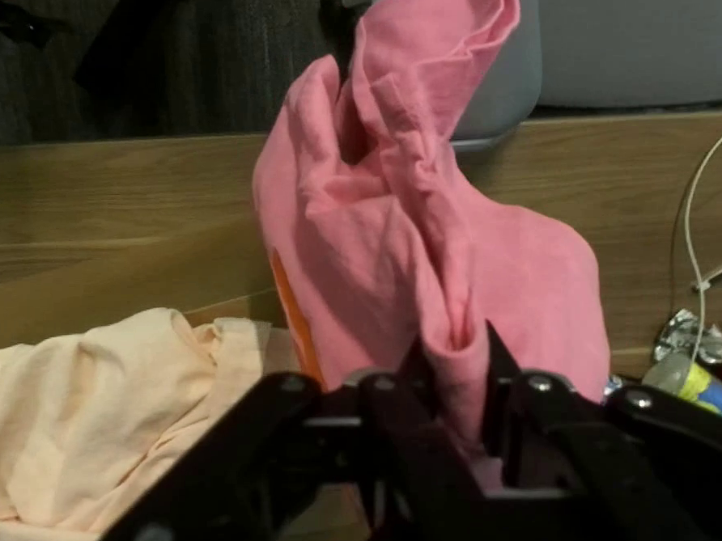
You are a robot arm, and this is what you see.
The z-distance from the camera to point [549, 209] is 675 mm.
The z-distance from the camera to point [472, 479] is 90 mm.
The z-distance from the camera to point [329, 425] is 111 mm.
